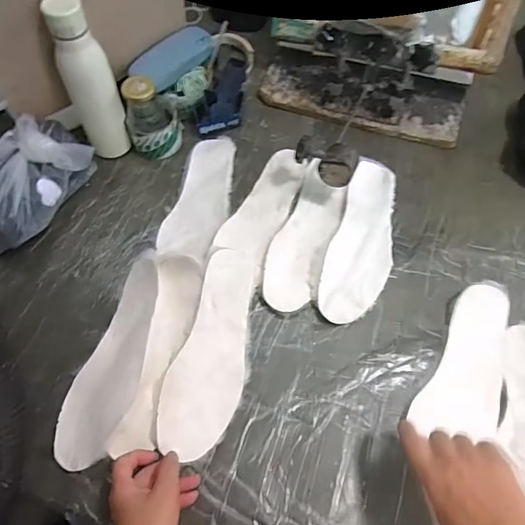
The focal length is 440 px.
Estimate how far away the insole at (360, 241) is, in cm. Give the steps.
Edges: (388, 167), (337, 324)
Physical size ~ 23.6 cm
Size in the image = sqrt((388 - 337)**2 + (324 - 167)**2) = 165 px
Distance = focal length * physical size / size in the image = 440 * 23.6 / 165 = 62.9 cm
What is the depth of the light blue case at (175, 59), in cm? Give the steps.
Edges: (130, 76), (199, 27)
Physical size ~ 14.4 cm
Size in the image = sqrt((199 - 130)**2 + (76 - 27)**2) = 85 px
Distance = focal length * physical size / size in the image = 440 * 14.4 / 85 = 74.5 cm
